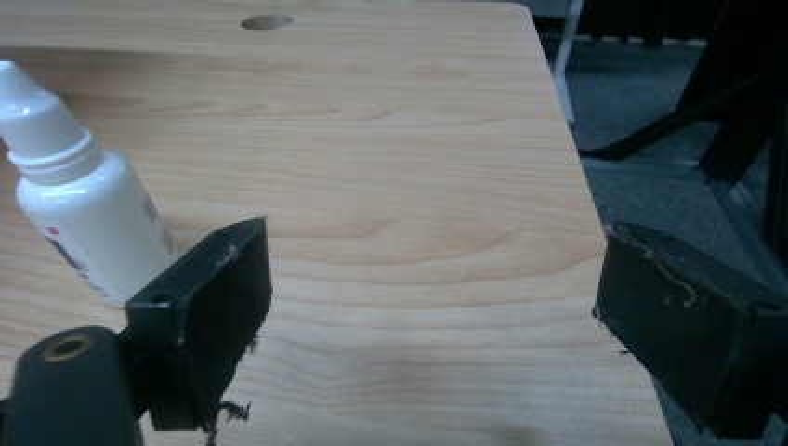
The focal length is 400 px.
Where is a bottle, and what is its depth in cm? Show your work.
Pixel: (88, 199)
Edge pixels: (28, 216), (101, 148)
Span in pixels = sqrt((101 - 28)^2 + (216 - 148)^2) = 100 px
Physical span ≈ 2.9 cm
Distance = focal length * physical span / span in pixels = 400 * 2.9 / 100 = 11.6 cm
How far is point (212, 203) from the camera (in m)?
0.19
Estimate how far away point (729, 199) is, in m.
1.05
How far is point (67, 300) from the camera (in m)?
0.15
